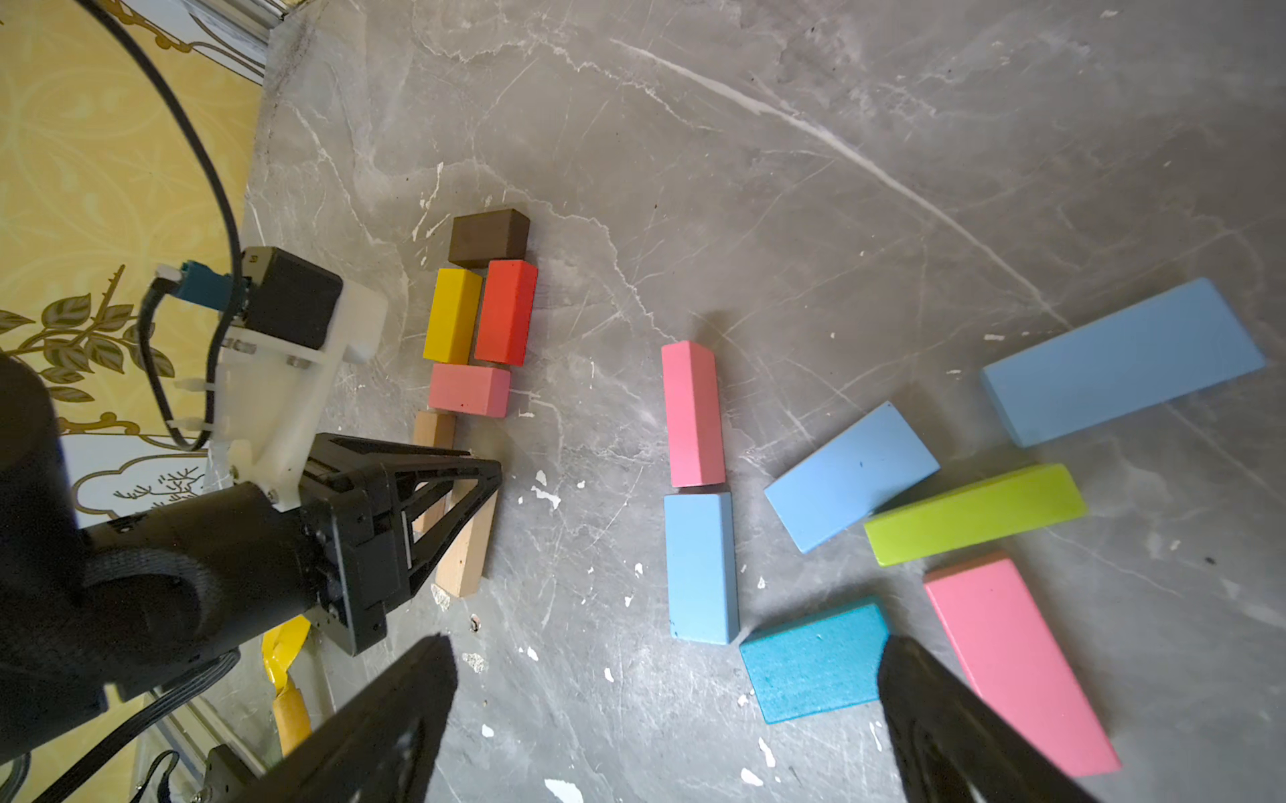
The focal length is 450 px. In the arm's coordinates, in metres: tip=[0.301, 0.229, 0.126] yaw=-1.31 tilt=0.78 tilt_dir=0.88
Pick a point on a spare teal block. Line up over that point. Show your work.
Spare teal block: at (815, 660)
Going straight down, the gripper lands at: (794, 565)
Offset right in the picture: about 0.011 m
Offset up in the picture: about -0.030 m
Picture right, in the arm's axes = (cos(yaw), sin(yaw)) = (cos(-1.31), sin(-1.31)) = (0.258, -0.966)
Picture up, in the arm's axes = (-sin(yaw), cos(yaw)) = (0.966, 0.258)
Move = offset right * picture right + offset up * picture up = 0.011 * (0.258, -0.966) + (-0.030) * (0.966, 0.258) = (-0.026, -0.018) m
Target = tip + move = (0.301, 0.229) + (-0.026, -0.018) = (0.275, 0.211) m
Length of the move = sqrt((-0.026)^2 + (-0.018)^2) = 0.032 m
Lined up already (within 0.02 m)? 0.032 >= 0.02, so no
